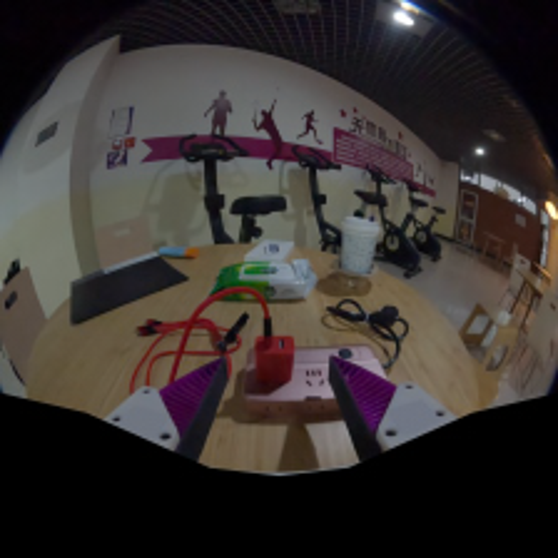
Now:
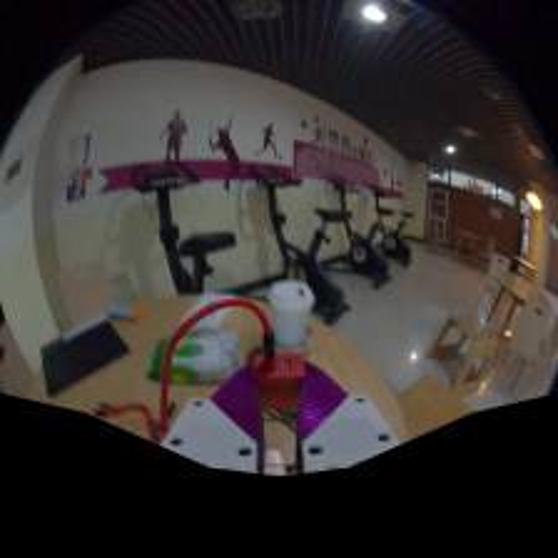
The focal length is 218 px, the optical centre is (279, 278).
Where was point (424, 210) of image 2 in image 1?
[454, 210]
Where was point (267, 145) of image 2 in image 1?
[309, 130]
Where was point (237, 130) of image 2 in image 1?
[280, 114]
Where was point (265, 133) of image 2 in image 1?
[306, 118]
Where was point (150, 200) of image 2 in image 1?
[195, 171]
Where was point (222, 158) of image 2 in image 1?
[266, 137]
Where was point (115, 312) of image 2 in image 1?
[167, 252]
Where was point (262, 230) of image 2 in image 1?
[301, 210]
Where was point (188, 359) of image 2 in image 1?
[261, 276]
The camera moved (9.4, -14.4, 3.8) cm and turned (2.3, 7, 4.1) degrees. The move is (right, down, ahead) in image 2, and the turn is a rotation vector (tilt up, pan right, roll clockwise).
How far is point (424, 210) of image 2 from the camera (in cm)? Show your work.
In image 1: (454, 210)
Lens distortion: too large to triangulate
Depth ≈ 554.8 cm
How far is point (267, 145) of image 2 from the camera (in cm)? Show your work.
In image 1: (309, 130)
Lens distortion: too large to triangulate
Depth ≈ 214.1 cm
